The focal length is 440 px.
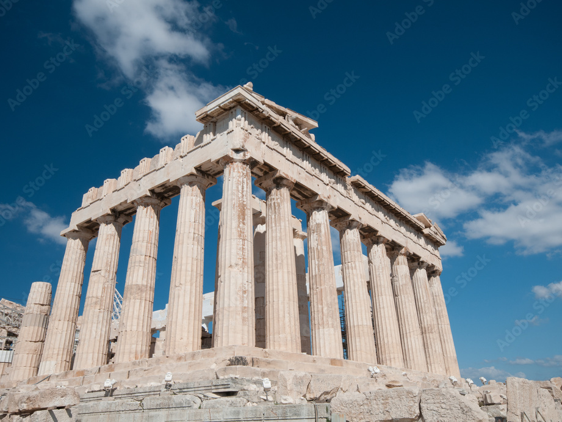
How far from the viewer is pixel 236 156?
1939cm

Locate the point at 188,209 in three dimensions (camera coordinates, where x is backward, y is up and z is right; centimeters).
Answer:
(-2036, 6, -430)

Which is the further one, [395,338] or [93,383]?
[395,338]

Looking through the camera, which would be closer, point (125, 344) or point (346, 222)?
point (125, 344)

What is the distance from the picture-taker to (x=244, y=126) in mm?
20220

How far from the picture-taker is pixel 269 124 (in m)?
22.0

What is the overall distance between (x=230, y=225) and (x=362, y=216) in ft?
37.3

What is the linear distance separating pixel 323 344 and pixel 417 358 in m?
10.2

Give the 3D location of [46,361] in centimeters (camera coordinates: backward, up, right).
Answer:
(-2315, -796, -1247)

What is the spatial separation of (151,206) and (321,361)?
12.0 meters

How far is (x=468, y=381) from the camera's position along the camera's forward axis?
19.5 metres

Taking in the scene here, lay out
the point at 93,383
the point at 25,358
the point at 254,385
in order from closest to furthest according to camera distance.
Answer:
the point at 254,385 → the point at 93,383 → the point at 25,358

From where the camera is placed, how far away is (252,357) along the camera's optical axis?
1465 cm

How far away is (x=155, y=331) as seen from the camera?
116 ft

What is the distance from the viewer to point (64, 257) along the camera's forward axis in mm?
26807

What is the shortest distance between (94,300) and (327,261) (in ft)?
41.2

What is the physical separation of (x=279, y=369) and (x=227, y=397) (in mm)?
5450

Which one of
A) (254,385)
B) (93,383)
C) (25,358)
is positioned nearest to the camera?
(254,385)

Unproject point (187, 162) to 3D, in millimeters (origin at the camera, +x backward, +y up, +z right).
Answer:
(-21425, 2371, -4587)

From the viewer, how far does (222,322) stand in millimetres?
16565

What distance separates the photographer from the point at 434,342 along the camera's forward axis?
100ft

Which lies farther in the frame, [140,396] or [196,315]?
[196,315]

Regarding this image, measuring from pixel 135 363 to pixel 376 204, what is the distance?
18.6 m
